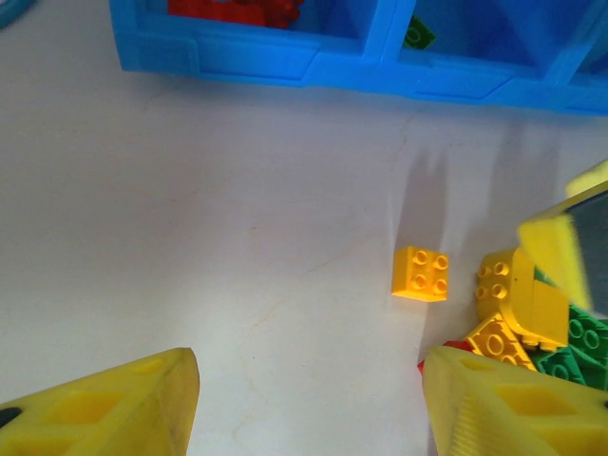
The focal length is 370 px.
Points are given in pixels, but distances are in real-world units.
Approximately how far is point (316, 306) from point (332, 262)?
0.031 meters

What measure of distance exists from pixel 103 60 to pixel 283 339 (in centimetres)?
21.2

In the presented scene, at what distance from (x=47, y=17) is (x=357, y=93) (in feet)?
0.708

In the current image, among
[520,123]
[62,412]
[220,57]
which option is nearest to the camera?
[62,412]

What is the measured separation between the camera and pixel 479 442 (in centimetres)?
6.6

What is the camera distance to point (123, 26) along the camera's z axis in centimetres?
18.6

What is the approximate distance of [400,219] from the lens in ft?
0.901

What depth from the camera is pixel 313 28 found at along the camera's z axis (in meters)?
0.289

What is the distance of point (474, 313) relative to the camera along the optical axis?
27.2cm

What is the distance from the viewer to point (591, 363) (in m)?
0.267

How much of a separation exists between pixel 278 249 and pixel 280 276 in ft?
0.058

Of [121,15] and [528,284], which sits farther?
[528,284]

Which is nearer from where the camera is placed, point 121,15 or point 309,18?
point 121,15

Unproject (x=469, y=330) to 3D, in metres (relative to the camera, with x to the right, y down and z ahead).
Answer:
(0.119, 0.074, 0.268)

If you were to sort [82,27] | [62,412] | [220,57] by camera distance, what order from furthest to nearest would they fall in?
[82,27] > [220,57] > [62,412]

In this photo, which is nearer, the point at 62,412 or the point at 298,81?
the point at 62,412

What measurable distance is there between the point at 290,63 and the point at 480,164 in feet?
0.606

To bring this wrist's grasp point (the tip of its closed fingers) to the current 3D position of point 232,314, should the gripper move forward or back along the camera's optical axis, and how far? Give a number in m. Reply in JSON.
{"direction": "forward", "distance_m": 0.129}

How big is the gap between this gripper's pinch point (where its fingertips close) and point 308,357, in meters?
0.143

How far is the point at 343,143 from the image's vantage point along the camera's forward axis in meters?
0.277

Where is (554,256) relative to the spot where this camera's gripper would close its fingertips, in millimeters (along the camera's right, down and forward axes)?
(87, -25, 37)

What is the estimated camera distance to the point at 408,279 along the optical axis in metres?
0.243

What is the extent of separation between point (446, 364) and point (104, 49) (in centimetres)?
27.1

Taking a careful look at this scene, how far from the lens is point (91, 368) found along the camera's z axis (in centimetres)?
19.4

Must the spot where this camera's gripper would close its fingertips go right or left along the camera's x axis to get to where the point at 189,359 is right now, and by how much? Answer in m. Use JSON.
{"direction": "left", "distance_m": 0.029}

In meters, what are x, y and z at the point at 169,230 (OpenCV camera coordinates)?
(-0.081, 0.002, 0.224)

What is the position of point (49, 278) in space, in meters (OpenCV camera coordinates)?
(-0.137, 0.028, 0.199)
